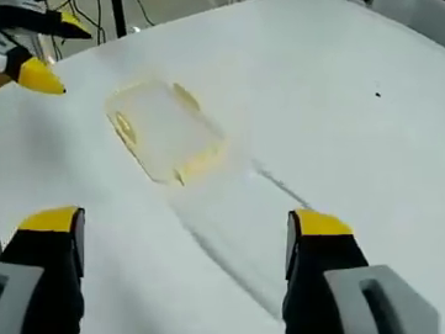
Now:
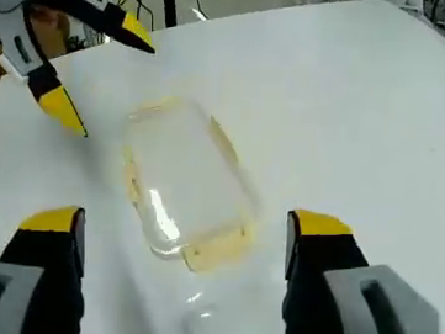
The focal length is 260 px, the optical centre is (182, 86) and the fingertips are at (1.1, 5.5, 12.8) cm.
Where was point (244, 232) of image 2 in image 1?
[215, 151]
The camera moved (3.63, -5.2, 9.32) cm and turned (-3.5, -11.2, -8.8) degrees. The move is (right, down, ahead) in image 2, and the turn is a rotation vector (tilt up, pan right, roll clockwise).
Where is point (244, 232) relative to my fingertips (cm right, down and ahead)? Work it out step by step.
Match in image 1: (215, 151)
Lens distortion: too large to triangulate
Estimated depth ≈ 19.5 cm
Right of the camera ≈ 5.3 cm
Down from the camera ≈ 12.6 cm
From the fingertips = (right, down, depth) - fingertips = (5.3, 12.6, 19.5) - (1.1, 5.5, 12.8) = (4.2, 7.1, 6.7) cm
If I closed now, would that point be between the fingertips? no
